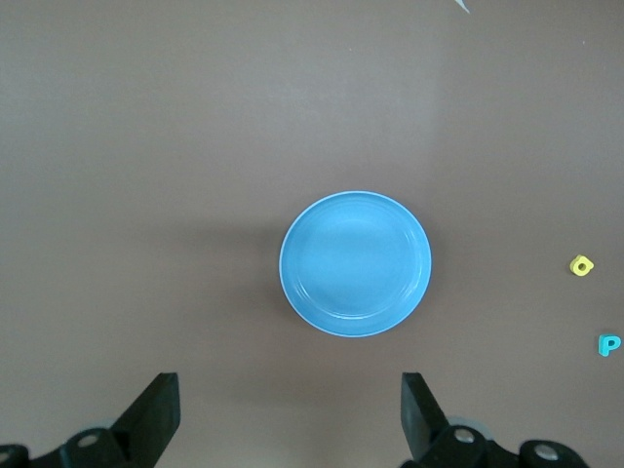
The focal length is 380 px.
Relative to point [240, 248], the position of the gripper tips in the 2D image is lower.
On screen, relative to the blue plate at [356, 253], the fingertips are lower.
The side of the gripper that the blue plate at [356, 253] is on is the right.
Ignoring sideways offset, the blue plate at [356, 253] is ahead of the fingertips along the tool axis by 34.6 centimetres.
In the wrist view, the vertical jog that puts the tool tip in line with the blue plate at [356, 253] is 1.1 centimetres up.
